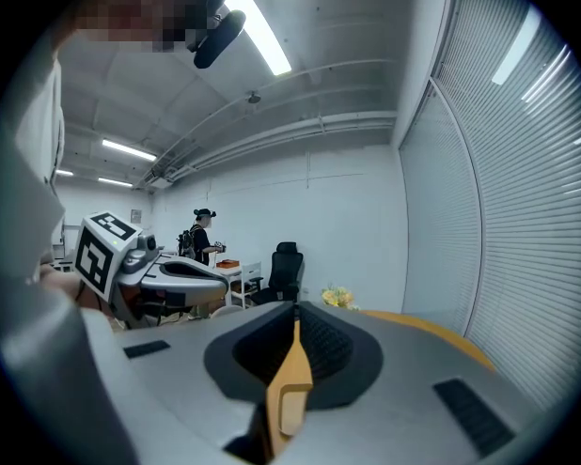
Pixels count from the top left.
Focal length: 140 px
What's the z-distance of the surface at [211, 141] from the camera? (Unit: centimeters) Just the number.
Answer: 274.2
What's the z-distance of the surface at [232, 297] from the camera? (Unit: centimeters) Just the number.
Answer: 225.7
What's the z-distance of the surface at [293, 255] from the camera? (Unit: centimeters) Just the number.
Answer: 210.9
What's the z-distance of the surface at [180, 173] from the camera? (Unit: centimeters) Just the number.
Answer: 296.3
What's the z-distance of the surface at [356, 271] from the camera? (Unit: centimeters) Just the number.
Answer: 184.9
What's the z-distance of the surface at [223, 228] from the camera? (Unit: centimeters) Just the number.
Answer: 281.1
